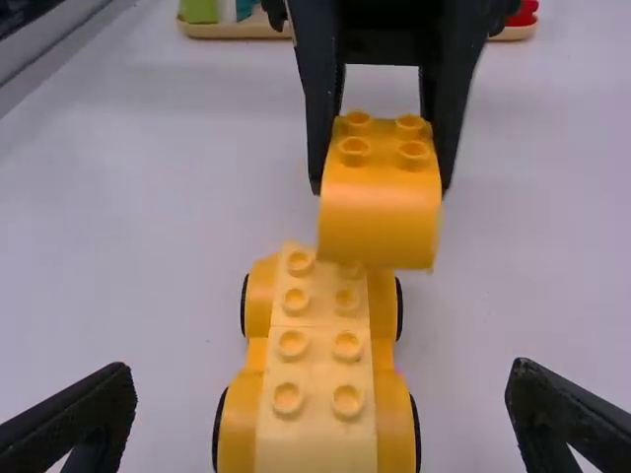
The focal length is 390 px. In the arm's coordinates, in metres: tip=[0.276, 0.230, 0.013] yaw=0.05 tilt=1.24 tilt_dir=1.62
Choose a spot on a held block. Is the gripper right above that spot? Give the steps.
Held block: pixel (380, 202)
Spot straight below the gripper: (318, 405)
Offset right in the picture ~ 0.016 m
Offset up in the picture ~ 0.035 m
Picture right, in the arm's axes = (cos(yaw), sin(yaw)) = (cos(0.05), sin(0.05)) = (0.999, 0.050)
Picture up, in the arm's axes = (-sin(yaw), cos(yaw)) = (-0.050, 0.999)
Move = offset right * picture right + offset up * picture up = 0.016 * (0.999, 0.050) + 0.035 * (-0.050, 0.999) = (0.014, 0.036) m
New position = tip + move = (0.276, 0.230) + (0.014, 0.036) = (0.290, 0.266) m
Distance to move = sqrt(0.014**2 + 0.036**2) = 0.039 m
Lined up (within 0.02 m)? 0.039 >= 0.02, so no
